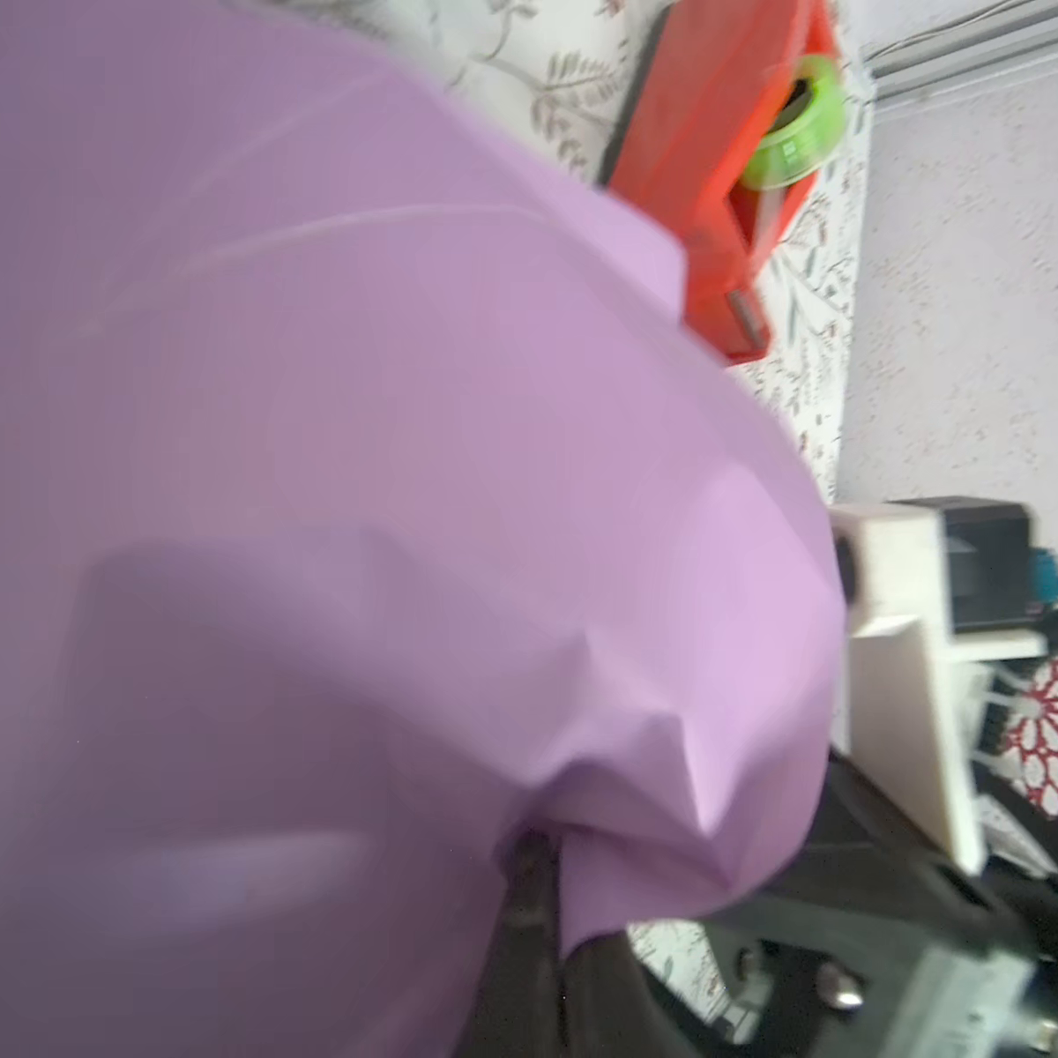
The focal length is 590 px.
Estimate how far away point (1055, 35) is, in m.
0.49
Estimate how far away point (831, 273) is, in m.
0.49
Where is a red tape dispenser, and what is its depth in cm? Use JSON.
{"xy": [739, 119], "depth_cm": 21.4}
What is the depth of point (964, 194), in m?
0.55
